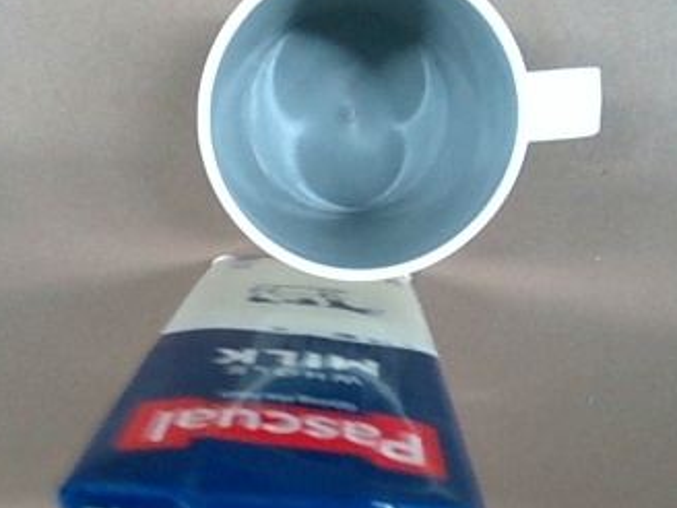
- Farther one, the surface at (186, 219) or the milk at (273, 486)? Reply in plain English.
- The surface at (186, 219), it's more distant.
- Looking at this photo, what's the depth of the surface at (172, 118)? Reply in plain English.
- The surface at (172, 118) sits about 29.6 cm away.
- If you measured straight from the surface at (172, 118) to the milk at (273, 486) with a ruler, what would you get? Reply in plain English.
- Somewhere around 20.5 cm.
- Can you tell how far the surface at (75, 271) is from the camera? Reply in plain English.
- Somewhere near 30.5 cm.
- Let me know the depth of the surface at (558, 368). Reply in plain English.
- Looks like 31.6 cm.
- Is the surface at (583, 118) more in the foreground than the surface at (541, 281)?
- yes
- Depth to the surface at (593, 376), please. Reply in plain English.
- The depth is 31.7 cm.
